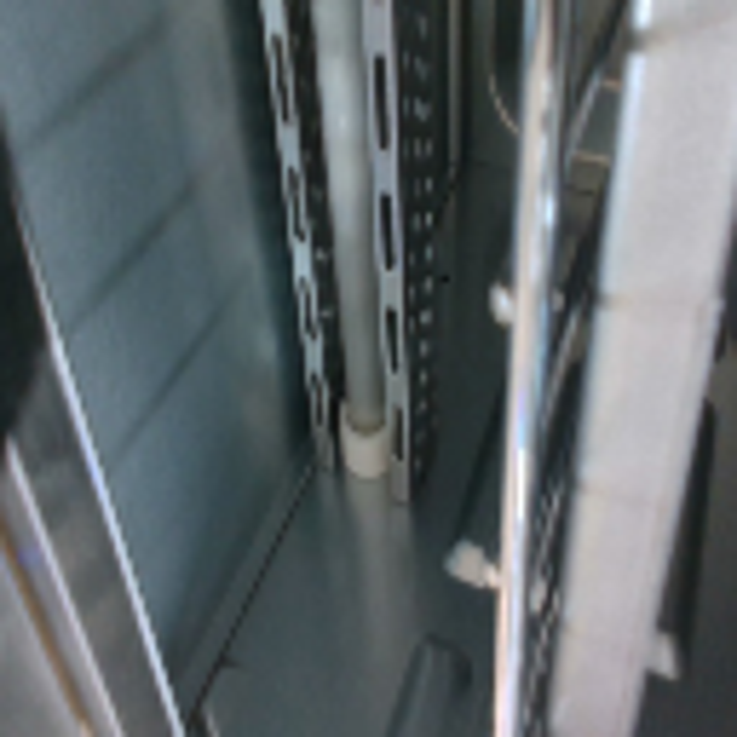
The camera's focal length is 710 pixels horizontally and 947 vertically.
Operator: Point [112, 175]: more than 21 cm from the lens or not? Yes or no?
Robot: No.
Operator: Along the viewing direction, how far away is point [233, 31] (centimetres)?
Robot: 14 cm.
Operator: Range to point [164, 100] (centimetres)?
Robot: 13 cm.
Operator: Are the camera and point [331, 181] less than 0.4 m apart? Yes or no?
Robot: Yes.
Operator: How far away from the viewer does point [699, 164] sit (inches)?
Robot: 3 in.
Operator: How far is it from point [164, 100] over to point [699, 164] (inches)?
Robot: 4 in.
